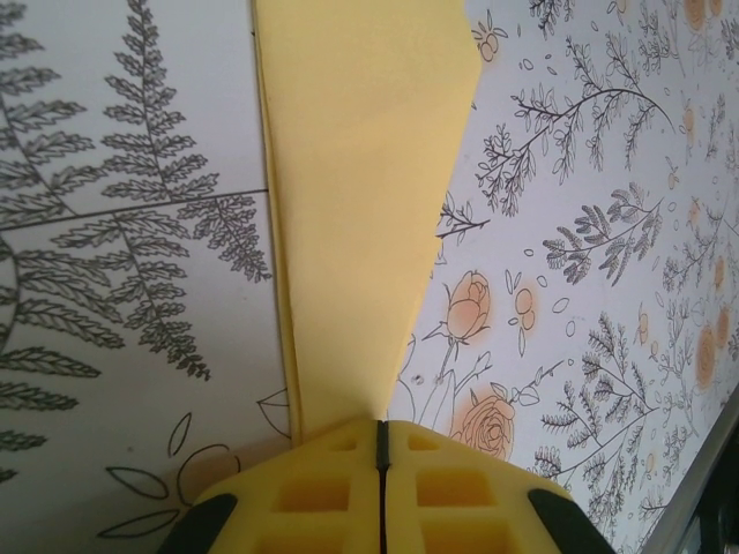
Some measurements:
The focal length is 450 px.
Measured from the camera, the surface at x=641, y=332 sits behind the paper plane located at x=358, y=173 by 4.3 inches.
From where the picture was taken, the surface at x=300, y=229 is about 3.3 inches away.
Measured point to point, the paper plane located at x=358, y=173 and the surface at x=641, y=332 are 6.7 inches apart.
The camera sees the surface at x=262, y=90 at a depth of 3.1 inches.
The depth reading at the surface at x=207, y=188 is 2.9 inches.
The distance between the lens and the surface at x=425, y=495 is 2.8 inches.
